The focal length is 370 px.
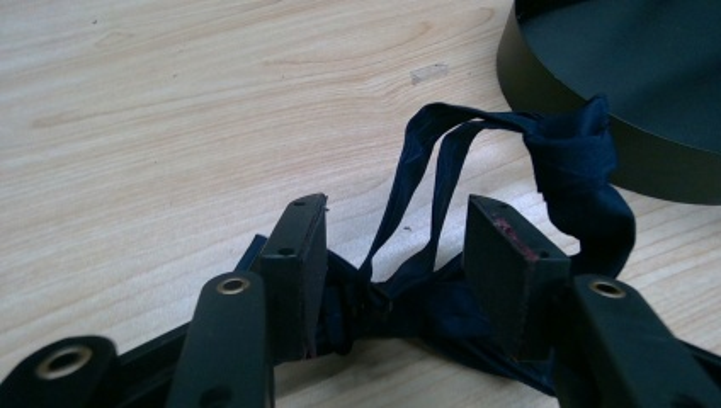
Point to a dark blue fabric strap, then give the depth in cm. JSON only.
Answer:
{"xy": [587, 170], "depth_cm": 8.2}

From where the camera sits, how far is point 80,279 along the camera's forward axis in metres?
0.140

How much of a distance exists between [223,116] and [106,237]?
2.93 inches

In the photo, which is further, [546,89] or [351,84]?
[351,84]

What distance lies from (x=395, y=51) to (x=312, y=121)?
0.066 metres

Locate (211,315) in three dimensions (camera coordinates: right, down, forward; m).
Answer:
(-0.024, 0.018, 0.060)

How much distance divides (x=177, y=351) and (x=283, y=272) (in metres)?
0.022

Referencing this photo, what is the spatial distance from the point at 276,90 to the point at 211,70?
0.134 feet

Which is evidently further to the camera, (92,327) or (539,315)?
(92,327)

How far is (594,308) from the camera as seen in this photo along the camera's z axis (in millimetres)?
59

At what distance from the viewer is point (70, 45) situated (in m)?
0.212

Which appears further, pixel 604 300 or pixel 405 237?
pixel 405 237

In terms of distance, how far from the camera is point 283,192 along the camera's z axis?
158mm

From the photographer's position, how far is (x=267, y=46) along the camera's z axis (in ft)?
0.682

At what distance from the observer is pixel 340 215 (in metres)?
0.152

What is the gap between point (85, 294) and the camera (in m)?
0.137

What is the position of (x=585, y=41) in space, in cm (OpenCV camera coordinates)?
(12.3, -8.9, 19.9)

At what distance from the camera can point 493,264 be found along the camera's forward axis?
83 mm
